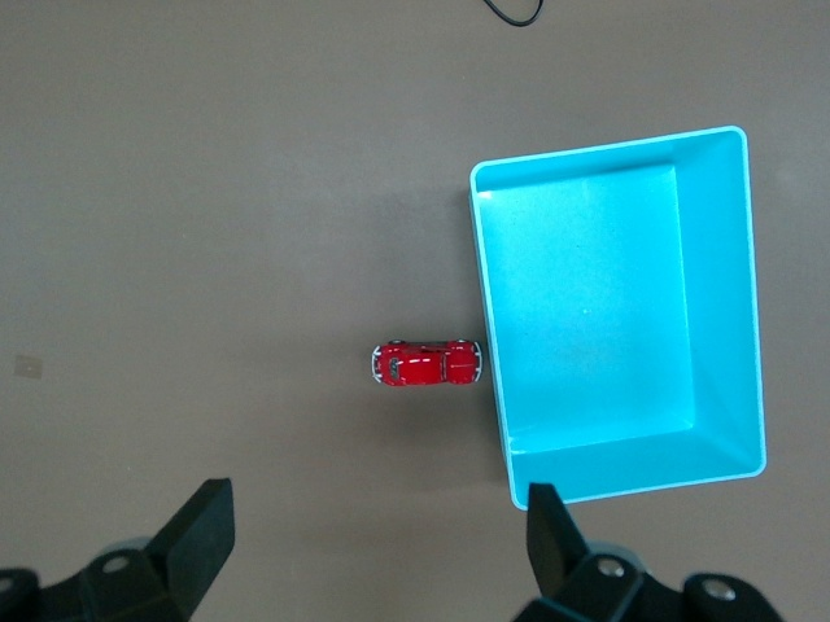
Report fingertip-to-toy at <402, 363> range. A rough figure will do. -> approx. 35 centimetres
